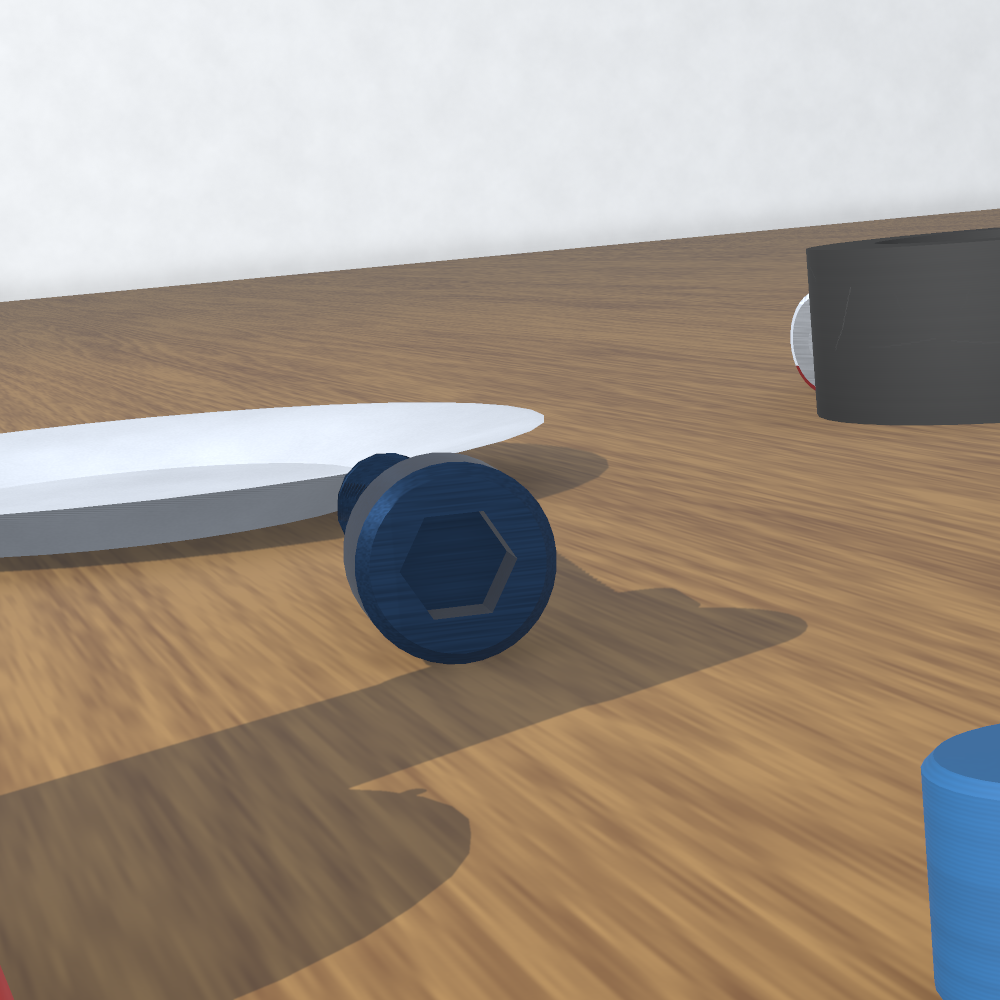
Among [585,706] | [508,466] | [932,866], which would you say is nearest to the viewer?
[932,866]

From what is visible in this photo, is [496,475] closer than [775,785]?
No

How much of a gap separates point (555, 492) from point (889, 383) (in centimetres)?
12.5

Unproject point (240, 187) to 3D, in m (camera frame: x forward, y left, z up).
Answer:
(2.905, 0.328, 0.396)

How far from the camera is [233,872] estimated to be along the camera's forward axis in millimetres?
248

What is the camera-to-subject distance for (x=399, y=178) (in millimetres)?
2964

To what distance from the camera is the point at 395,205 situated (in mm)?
2966

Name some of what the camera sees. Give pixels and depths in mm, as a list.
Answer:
- bolt [445, 554]: 353 mm

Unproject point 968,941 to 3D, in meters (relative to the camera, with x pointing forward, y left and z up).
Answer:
(0.183, -0.037, -0.035)

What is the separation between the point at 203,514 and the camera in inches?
19.89

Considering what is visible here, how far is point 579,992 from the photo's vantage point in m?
0.201

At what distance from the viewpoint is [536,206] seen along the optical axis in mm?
3022

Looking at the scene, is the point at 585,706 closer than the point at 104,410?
Yes

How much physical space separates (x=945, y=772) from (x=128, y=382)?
924 millimetres

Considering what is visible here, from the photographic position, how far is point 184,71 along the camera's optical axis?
2.870 m

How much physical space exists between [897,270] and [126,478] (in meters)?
0.214

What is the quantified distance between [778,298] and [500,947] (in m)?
1.137

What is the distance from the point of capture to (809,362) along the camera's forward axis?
2.394ft
